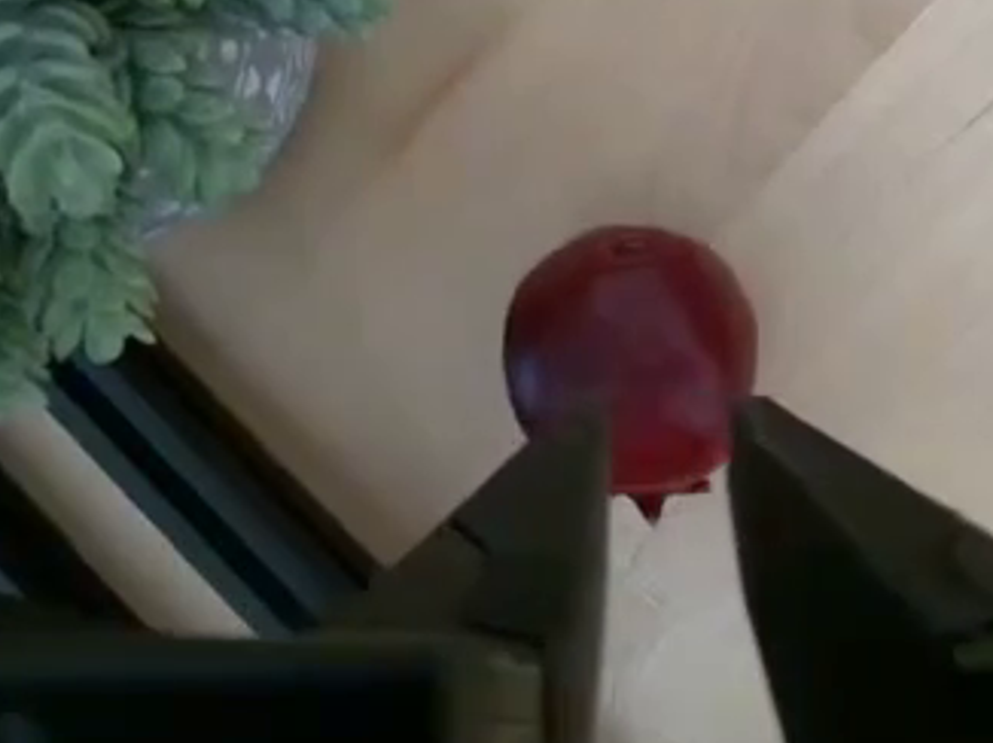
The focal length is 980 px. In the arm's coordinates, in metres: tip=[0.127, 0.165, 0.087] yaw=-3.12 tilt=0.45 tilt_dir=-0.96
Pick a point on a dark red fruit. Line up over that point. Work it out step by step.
Dark red fruit: at (629, 333)
Where the gripper would land: (718, 384)
Offset right in the picture: about -0.015 m
Offset up in the picture: about 0.008 m
Picture right, in the arm's axes = (cos(yaw), sin(yaw)) = (cos(-3.12), sin(-3.12)) = (-1.000, -0.022)
Picture up, in the arm's axes = (-sin(yaw), cos(yaw)) = (0.022, -1.000)
Move = offset right * picture right + offset up * picture up = -0.015 * (-1.000, -0.022) + 0.008 * (0.022, -1.000) = (0.015, -0.008) m
Goal = tip + move = (0.127, 0.165) + (0.015, -0.008) = (0.142, 0.157) m
Distance to move = sqrt(0.015^2 + (-0.008)^2) = 0.017 m
Lined up already (within 0.02 m)? 0.017 < 0.02, so yes
